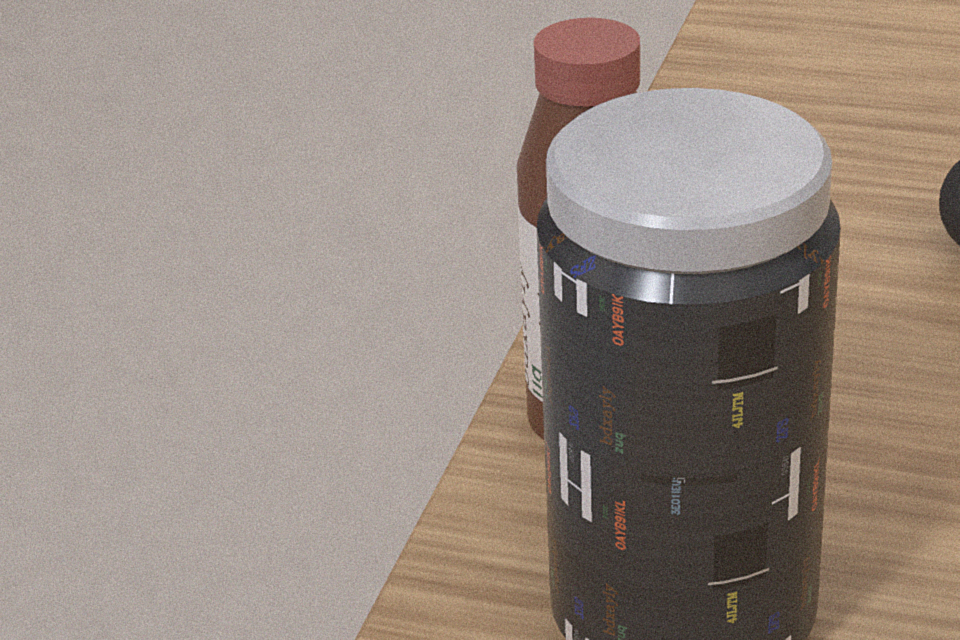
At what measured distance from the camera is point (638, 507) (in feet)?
1.62

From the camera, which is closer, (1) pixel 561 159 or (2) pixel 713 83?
(1) pixel 561 159

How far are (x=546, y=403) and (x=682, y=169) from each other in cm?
7.5

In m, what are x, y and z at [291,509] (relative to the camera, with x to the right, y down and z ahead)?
(-0.173, 0.174, 1.845)

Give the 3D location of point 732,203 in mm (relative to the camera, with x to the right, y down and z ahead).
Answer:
(57, -26, 456)

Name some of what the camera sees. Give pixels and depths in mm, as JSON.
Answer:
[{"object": "jar", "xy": [687, 367], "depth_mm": 468}]

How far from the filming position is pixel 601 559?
0.51 m

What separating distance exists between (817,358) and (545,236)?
0.07 metres

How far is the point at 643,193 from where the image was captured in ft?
1.51

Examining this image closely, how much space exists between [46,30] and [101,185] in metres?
0.46

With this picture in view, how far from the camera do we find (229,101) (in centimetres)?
253.5

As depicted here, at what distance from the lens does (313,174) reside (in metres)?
2.37

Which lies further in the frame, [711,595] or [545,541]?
[545,541]

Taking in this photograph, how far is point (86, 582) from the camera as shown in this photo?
1773 millimetres

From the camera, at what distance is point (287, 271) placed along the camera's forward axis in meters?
2.19

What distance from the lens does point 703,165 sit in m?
0.47

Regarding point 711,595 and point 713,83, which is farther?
point 713,83

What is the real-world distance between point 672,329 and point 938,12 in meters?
0.46
